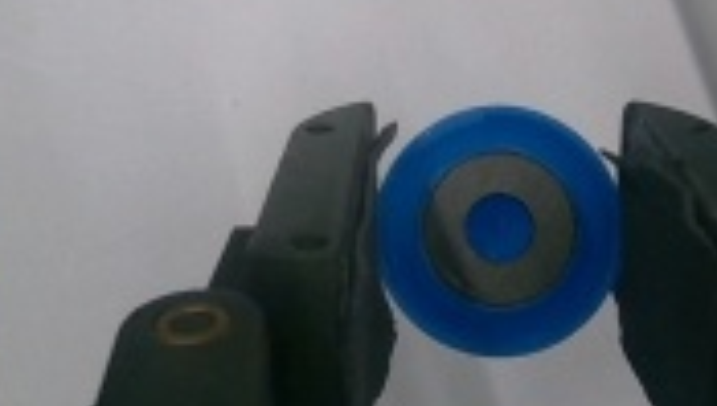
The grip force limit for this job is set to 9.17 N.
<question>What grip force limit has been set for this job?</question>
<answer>The grip force limit is set to 9.17 N.</answer>
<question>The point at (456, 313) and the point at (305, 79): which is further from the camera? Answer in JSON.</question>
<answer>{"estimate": "point at (305, 79)"}</answer>
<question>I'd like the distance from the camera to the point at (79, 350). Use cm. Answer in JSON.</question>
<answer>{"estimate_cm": 14.7}</answer>
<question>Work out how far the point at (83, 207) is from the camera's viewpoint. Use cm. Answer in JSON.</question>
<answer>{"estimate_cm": 15.0}</answer>
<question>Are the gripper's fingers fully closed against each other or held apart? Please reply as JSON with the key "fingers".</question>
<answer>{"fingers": "held apart"}</answer>
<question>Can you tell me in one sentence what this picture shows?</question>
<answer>A dark two-fingered gripper is around a round blue object with a grey ring on its face, against a plain pale background.</answer>
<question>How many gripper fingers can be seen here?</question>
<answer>Two gripper fingers can be seen.</answer>
